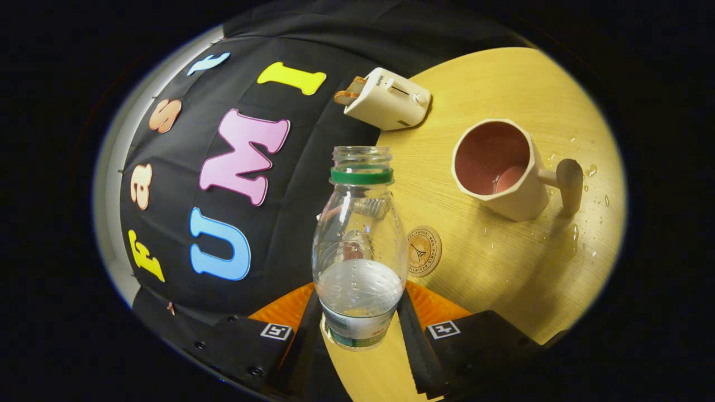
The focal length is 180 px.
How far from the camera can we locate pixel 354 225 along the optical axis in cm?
8.9

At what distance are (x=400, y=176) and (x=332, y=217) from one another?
14.86 inches

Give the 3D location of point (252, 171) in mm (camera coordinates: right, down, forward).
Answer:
(-396, -151, 562)

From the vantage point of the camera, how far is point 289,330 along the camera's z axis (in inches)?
2.55

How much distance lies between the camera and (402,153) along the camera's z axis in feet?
1.514

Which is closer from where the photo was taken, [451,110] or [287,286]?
[451,110]

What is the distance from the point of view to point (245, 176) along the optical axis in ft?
1.824

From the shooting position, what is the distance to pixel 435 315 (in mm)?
82

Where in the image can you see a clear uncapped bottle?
(359, 245)

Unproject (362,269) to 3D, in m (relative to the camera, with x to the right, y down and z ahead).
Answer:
(0.000, 0.037, 0.091)

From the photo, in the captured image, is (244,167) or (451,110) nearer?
(451,110)

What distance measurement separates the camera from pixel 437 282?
23.9 cm

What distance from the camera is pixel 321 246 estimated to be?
9.5 cm

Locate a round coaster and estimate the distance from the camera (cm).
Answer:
(424, 251), 28.6 cm

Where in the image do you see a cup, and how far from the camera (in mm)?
(500,170), 177 mm

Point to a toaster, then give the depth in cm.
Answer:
(386, 100), 32.5 cm

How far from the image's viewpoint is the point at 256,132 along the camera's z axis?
543 mm

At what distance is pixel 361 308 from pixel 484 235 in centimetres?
19.2

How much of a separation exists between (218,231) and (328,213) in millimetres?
711

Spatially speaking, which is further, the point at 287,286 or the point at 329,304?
the point at 287,286

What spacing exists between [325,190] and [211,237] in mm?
526
